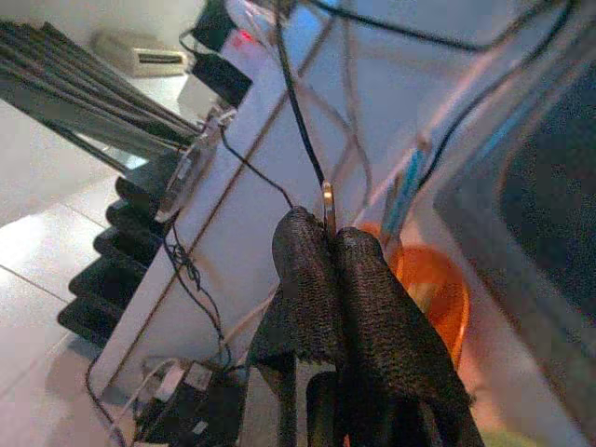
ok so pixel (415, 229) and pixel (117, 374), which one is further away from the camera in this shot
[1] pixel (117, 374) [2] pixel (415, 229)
1
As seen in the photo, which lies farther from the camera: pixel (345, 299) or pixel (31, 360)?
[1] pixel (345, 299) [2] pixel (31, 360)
2
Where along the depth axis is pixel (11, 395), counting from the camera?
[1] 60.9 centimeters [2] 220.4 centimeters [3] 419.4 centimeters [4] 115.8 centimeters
1
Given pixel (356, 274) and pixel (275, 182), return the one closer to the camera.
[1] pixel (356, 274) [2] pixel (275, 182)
1
